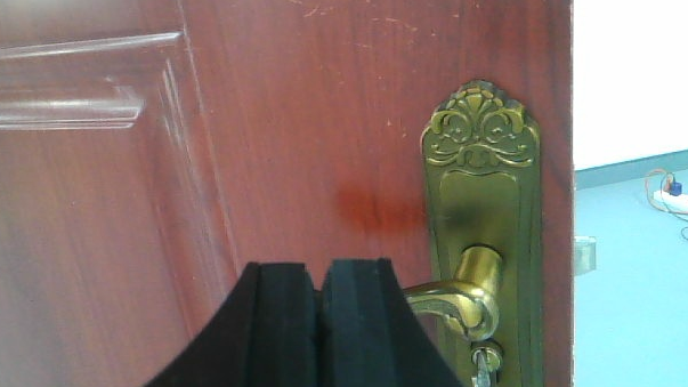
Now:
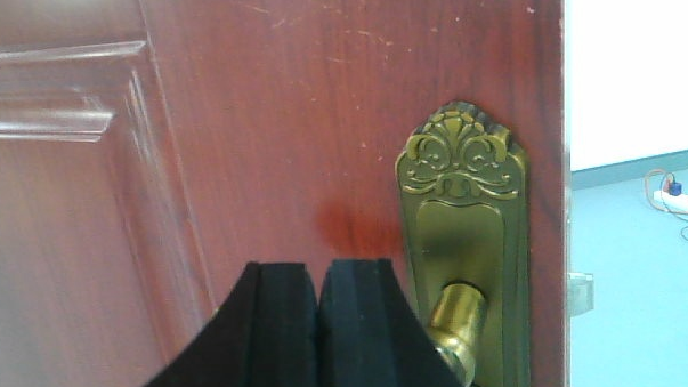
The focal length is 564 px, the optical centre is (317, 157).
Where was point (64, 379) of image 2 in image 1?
[91, 365]
